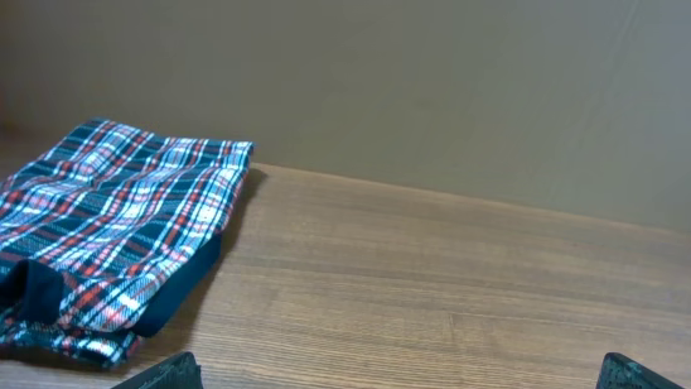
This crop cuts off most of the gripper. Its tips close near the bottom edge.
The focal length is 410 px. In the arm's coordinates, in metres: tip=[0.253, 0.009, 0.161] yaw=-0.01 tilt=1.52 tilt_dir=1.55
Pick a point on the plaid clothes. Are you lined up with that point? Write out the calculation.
Plaid clothes: at (107, 234)
Spot straight below the gripper: below the picture
Error right in the picture ≈ -0.238 m
Error up in the picture ≈ 0.244 m
Picture right, in the arm's axes = (cos(yaw), sin(yaw)) = (cos(-0.01), sin(-0.01)) = (1.000, -0.010)
Picture up, in the arm's axes = (-sin(yaw), cos(yaw)) = (0.010, 1.000)
Move = error right × picture right + error up × picture up = -0.238 × (1.000, -0.010) + 0.244 × (0.010, 1.000) = (-0.236, 0.246) m
New position = tip + move = (0.253, 0.009) + (-0.236, 0.246) = (0.017, 0.255) m
Length of the move = √((-0.236)² + 0.246²) = 0.341 m
Lined up (within 0.02 m)? 0.341 ≥ 0.02, so no
